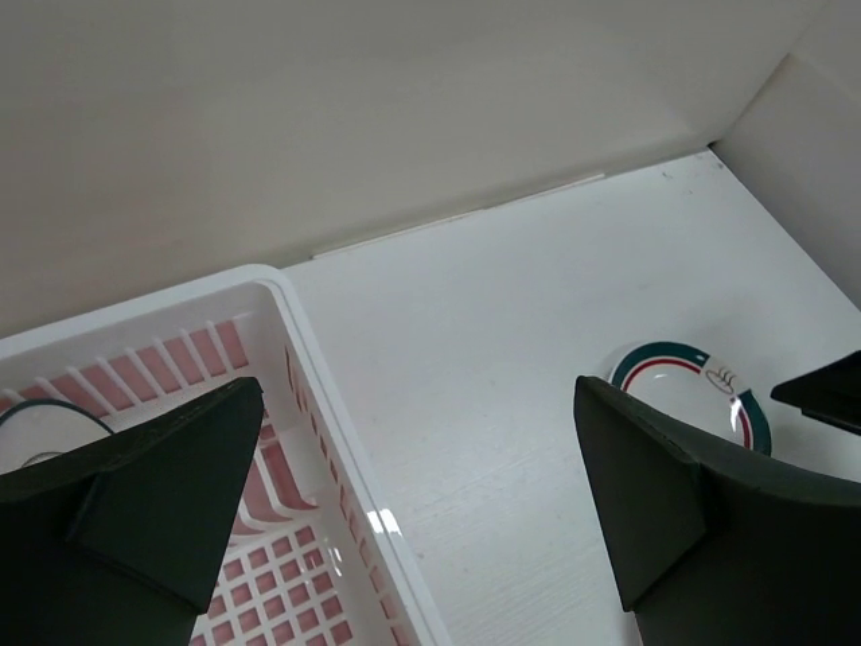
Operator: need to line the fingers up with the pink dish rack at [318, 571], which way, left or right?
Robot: I'd say left.
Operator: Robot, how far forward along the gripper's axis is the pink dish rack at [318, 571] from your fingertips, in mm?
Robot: 35 millimetres.
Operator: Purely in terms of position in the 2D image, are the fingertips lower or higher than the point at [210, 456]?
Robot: The fingertips are higher in the 2D image.
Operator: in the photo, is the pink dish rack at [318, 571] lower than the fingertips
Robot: Yes.
